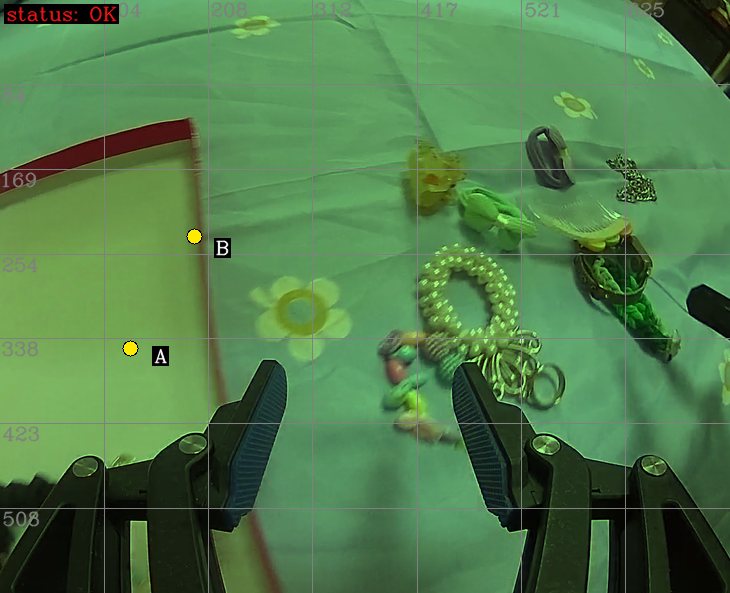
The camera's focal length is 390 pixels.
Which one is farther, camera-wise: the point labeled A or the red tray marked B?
The red tray marked B.

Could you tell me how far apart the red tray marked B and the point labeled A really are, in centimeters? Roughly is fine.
Approximately 7 centimeters.

